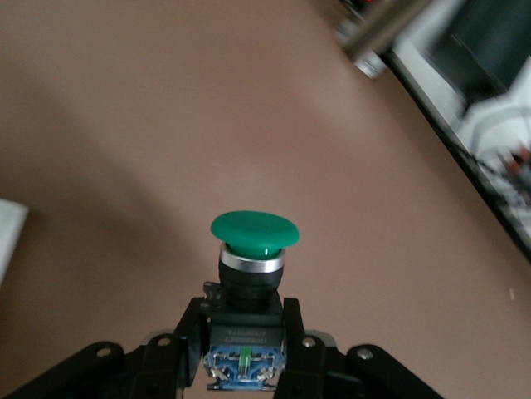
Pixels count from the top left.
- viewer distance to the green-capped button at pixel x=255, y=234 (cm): 13.3
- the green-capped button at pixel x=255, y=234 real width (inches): 1.5
